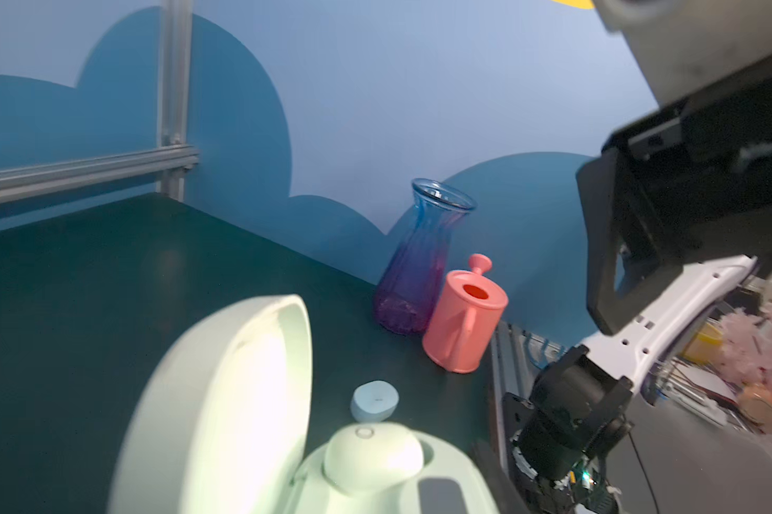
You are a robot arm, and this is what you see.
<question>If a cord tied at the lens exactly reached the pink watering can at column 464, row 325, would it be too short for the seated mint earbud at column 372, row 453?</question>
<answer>no</answer>
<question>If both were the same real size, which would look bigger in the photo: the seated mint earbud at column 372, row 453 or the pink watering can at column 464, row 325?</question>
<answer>the seated mint earbud</answer>
